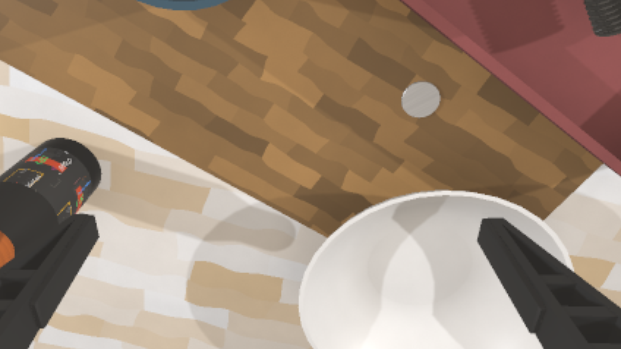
**How far past the fingertips, in the pointing direction, is the bowl at pixel (419, 294), in centimetres? A rough figure will do. Digits only.**
15

**What's the distance from the claw tips to the coin at pixel (421, 98), in centimetres? A rough figure will do. Digits only.**
18

**Along the hand's up/down axis, how far is the tray at pixel (536, 16) from the gripper's pointing line, in centimetres? A rough figure will do. Digits only. Positive means up.**
2

